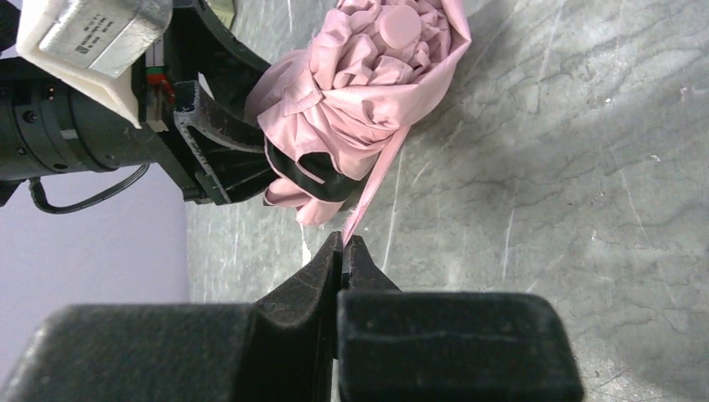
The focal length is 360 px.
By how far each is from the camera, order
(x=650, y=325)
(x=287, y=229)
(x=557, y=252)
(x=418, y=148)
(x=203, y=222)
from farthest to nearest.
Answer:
1. (x=203, y=222)
2. (x=287, y=229)
3. (x=418, y=148)
4. (x=557, y=252)
5. (x=650, y=325)

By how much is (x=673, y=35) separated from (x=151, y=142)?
208 millimetres

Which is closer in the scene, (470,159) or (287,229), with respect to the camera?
(470,159)

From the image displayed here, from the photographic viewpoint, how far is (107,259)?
65.1cm

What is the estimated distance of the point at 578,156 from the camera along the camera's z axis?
134 millimetres

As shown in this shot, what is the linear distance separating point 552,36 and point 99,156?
8.75 inches

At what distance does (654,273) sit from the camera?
0.378 feet

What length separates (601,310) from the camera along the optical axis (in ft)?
0.418

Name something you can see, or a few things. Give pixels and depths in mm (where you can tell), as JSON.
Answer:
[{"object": "long pink strap", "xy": [377, 176]}, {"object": "round pink cap", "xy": [400, 26], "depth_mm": 152}]

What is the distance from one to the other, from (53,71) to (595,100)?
190mm

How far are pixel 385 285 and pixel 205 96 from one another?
0.421 ft

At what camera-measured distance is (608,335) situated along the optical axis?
0.412 feet

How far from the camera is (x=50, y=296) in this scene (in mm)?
599

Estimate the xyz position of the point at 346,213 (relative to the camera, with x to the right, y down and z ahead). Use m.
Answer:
(-0.010, 0.010, 0.259)

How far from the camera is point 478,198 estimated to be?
16.9cm

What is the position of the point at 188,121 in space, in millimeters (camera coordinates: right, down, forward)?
(-74, -33, 155)

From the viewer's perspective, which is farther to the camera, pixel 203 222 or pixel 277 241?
pixel 203 222

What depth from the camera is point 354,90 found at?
15.7 centimetres
